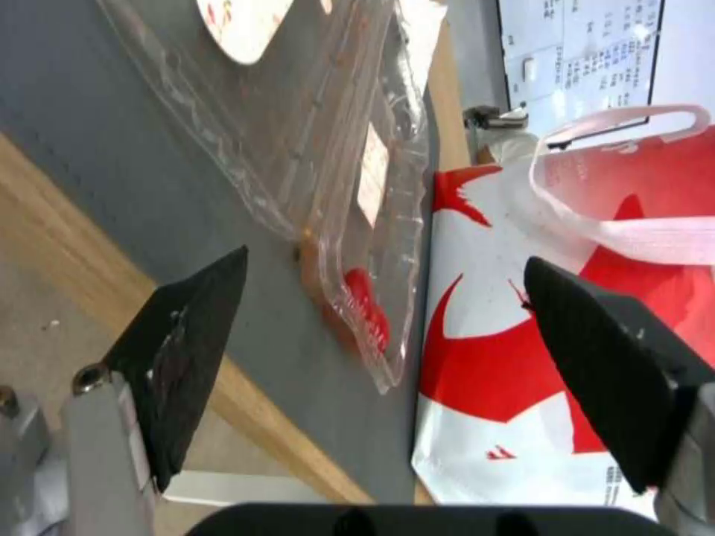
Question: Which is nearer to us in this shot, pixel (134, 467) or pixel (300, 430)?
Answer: pixel (134, 467)

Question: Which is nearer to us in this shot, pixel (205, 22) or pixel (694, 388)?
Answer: pixel (694, 388)

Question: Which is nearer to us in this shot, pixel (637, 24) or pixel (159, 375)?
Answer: pixel (159, 375)

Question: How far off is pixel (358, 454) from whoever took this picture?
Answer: 22.5 cm

